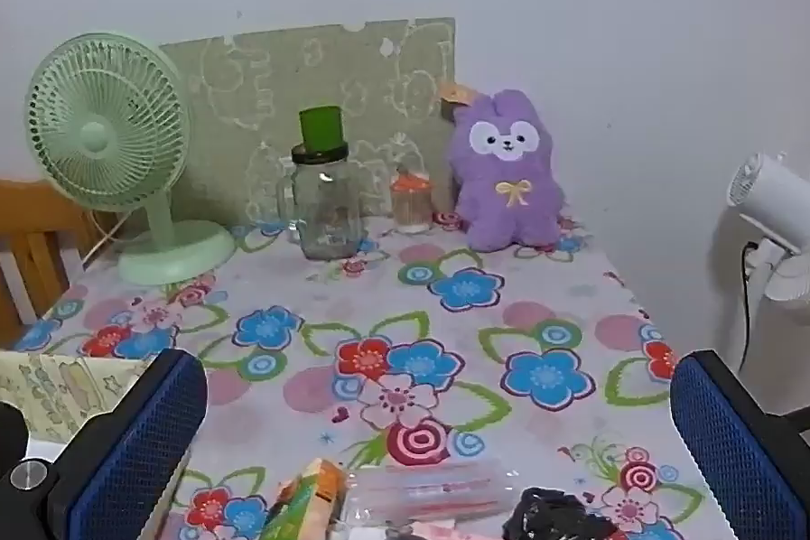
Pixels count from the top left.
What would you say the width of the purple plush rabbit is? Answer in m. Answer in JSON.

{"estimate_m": 0.120}

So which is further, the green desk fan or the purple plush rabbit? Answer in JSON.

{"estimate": "purple plush rabbit"}

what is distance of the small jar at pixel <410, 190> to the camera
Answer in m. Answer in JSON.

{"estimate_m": 0.720}

